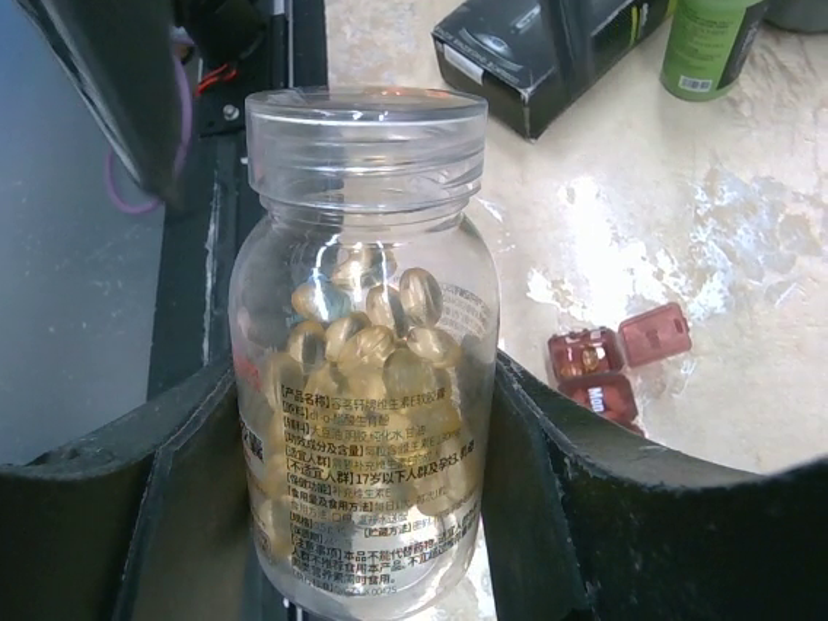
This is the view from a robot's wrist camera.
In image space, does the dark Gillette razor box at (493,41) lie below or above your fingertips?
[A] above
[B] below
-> A
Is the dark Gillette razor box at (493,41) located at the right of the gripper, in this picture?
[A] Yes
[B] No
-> A
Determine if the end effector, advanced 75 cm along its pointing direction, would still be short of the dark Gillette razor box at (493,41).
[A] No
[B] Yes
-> A
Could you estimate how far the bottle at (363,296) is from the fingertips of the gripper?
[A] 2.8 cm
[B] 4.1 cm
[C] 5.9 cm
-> C
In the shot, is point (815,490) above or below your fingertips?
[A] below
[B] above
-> A
